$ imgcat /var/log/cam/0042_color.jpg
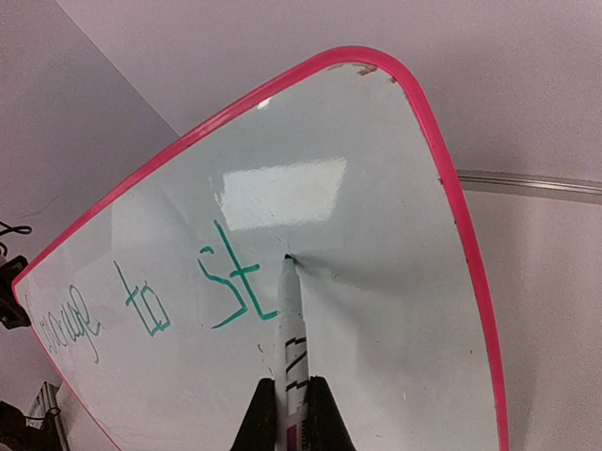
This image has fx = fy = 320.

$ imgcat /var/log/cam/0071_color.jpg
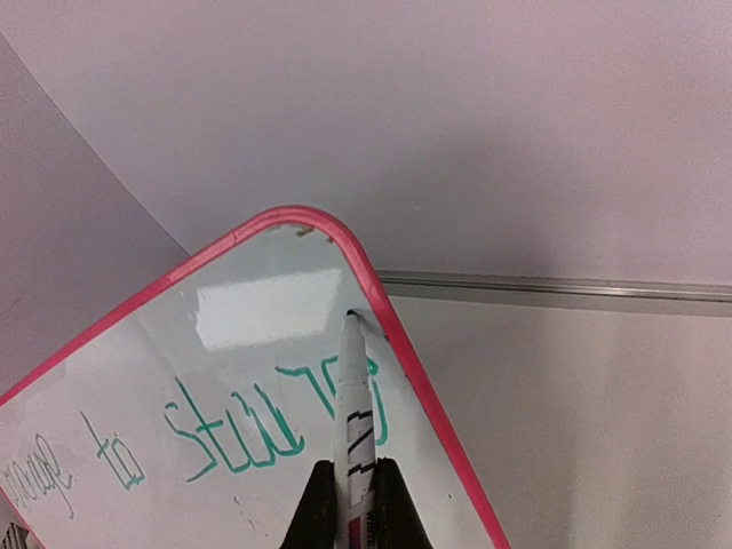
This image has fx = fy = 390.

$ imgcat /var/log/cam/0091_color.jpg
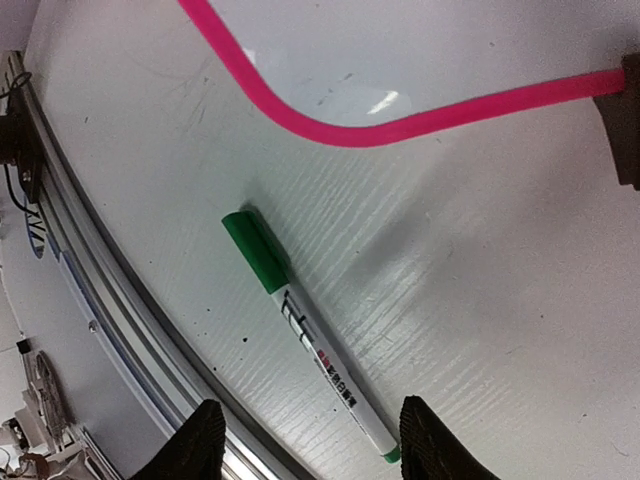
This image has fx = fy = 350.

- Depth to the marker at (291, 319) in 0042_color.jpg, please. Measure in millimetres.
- 103 millimetres
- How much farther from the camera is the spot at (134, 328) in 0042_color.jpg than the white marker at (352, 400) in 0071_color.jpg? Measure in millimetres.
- 95 millimetres
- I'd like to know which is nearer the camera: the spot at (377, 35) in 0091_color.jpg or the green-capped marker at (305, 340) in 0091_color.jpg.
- The spot at (377, 35) in 0091_color.jpg
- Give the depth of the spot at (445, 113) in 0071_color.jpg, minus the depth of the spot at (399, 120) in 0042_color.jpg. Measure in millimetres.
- 206 millimetres
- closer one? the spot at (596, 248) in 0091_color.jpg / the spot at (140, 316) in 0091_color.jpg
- The spot at (596, 248) in 0091_color.jpg
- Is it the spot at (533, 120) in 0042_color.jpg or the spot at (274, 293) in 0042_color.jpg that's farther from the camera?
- The spot at (533, 120) in 0042_color.jpg
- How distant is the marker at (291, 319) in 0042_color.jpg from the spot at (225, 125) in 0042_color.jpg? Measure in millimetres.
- 78 millimetres
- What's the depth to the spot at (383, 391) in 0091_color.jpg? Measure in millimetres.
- 145 millimetres
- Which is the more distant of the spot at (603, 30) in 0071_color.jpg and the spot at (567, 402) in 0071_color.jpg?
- The spot at (567, 402) in 0071_color.jpg
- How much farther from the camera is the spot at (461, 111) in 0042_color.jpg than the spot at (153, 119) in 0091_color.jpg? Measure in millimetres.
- 128 millimetres
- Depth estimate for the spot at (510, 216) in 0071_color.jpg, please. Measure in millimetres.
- 358 millimetres
